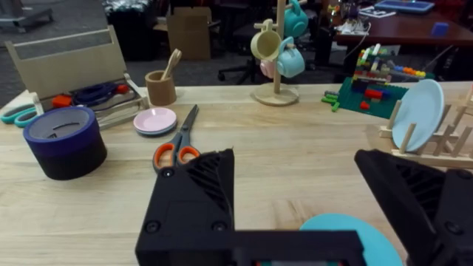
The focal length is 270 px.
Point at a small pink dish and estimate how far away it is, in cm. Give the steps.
Pixel: (155, 119)
Opposite edges: (133, 123), (176, 116)
Size in pixels = √((176 - 133)² + (123 - 116)²) = 44 px
Real size ≈ 7.9 cm
Distance from the camera = focal length · real size / size in pixels = 270 · 7.9 / 44 = 48.5 cm
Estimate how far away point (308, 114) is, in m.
0.554
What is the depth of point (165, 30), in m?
3.086
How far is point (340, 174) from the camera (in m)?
0.412
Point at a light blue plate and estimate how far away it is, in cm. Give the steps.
Pixel: (421, 110)
Opposite edges: (407, 151), (430, 80)
Size in pixels = √((430 - 407)² + (151 - 80)²) = 75 px
Real size ≈ 11.2 cm
Distance from the camera = focal length · real size / size in pixels = 270 · 11.2 / 75 = 40.3 cm
